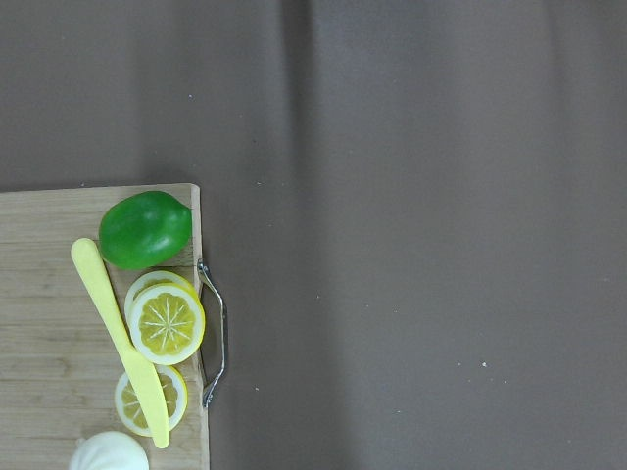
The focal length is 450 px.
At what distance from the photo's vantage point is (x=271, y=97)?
0.362m

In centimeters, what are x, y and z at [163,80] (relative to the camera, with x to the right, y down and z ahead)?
(-12.5, -12.6, 37.2)

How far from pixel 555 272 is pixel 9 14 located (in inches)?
19.57

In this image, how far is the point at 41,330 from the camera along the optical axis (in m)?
0.366

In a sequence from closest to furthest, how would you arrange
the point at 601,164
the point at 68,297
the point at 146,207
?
1. the point at 146,207
2. the point at 601,164
3. the point at 68,297

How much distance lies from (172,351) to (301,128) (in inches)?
7.73

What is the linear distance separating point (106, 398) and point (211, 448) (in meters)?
0.093

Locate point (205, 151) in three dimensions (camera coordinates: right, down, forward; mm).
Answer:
(-89, -67, 368)

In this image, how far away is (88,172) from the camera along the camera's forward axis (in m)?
0.378

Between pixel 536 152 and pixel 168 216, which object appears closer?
pixel 168 216

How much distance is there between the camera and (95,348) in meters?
0.361

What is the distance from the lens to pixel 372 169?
1.160 feet

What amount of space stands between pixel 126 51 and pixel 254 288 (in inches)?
8.79

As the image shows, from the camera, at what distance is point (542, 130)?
340 millimetres

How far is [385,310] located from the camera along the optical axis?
1.155ft

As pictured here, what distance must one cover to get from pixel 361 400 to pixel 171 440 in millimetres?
151

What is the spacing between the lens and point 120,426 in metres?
0.358

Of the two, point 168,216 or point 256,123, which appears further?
point 256,123

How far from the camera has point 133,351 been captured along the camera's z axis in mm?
347

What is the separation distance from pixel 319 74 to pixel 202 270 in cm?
18.0

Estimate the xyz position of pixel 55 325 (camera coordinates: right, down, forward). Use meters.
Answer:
(-0.209, 0.074, 0.364)

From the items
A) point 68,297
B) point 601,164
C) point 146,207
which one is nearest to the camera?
point 146,207
